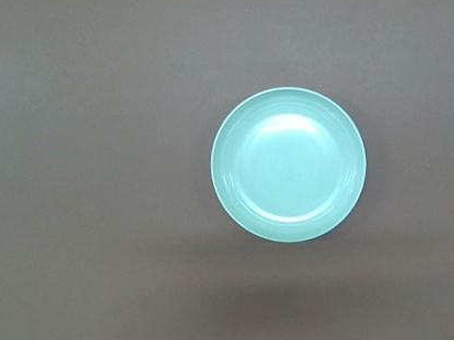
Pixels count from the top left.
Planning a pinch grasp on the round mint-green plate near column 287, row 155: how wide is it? Roughly 19.5 cm.
